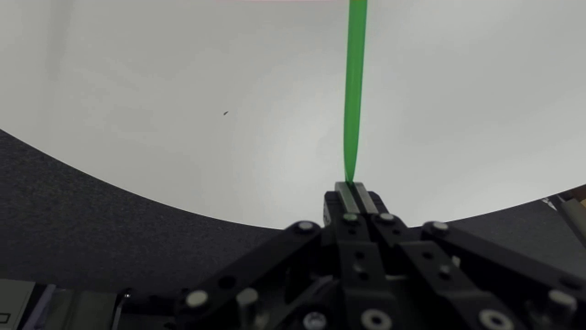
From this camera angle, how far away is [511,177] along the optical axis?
1.755ft

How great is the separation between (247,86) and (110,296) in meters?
3.314

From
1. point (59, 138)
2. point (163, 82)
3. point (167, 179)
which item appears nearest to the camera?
point (163, 82)

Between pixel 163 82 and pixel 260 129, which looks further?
pixel 260 129

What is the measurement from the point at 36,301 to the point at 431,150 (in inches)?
125.98

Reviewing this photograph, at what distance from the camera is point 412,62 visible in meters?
0.343

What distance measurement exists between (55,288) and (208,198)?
2990mm

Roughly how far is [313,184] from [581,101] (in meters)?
0.374

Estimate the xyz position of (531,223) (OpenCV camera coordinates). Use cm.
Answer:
(177.6, 43.0, 228.8)

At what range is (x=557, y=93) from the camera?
395 millimetres

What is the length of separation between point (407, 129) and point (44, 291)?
3204 millimetres

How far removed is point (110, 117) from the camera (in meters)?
0.365

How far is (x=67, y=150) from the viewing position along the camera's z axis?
39.8 cm

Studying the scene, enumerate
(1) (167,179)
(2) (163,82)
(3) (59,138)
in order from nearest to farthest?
(2) (163,82), (3) (59,138), (1) (167,179)

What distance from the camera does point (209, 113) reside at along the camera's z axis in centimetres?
37.5

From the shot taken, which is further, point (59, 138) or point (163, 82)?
point (59, 138)

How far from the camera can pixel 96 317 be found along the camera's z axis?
278.1 cm

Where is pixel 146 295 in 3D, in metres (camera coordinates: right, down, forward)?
(-1.348, 1.250, 2.985)

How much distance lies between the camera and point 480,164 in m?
0.500

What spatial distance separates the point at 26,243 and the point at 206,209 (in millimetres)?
2196

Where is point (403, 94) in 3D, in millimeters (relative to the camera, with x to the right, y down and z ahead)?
(138, -84, 377)

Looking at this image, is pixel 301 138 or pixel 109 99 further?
pixel 301 138

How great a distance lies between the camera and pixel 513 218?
7.301ft
